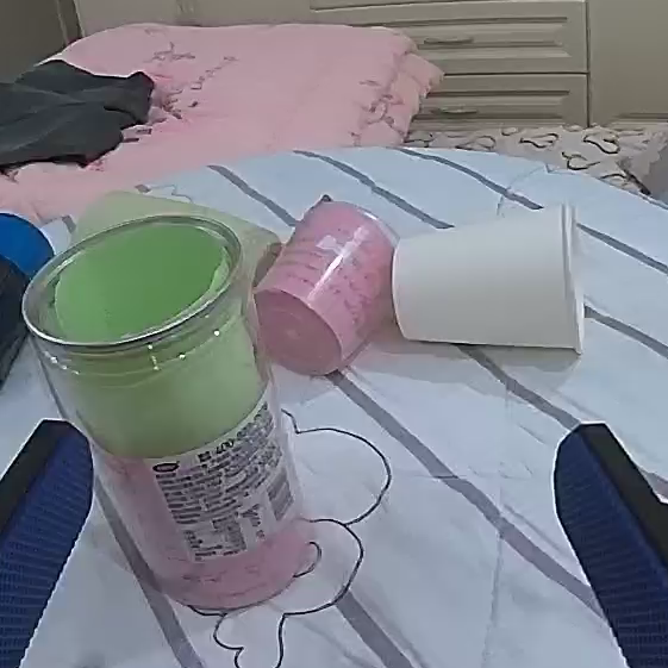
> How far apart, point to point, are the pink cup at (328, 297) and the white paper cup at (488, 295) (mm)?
74 mm
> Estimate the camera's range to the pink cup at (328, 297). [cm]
34.2 cm
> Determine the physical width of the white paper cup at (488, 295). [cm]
5.8 cm
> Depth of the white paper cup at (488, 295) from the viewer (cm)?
32.7 cm
